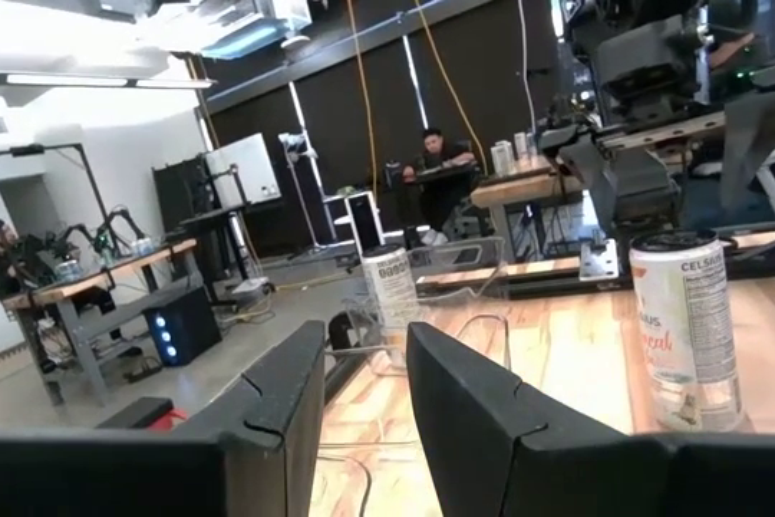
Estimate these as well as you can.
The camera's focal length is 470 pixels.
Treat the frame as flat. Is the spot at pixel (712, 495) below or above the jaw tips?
Below

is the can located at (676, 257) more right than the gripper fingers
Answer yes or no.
Yes

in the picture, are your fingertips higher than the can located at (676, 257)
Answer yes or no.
No

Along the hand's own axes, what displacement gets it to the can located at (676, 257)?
9.3in right / 2.0in down / 8.3in forward

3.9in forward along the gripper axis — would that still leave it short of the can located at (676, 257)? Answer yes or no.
Yes

